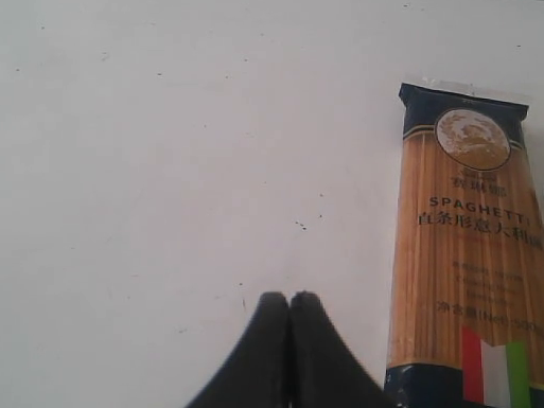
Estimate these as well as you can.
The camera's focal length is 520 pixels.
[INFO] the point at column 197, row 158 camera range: 37.6 cm.
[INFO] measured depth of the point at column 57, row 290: 28.8 cm.
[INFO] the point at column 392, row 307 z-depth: 28.2 cm.
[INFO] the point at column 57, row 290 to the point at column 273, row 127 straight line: 20.0 cm.
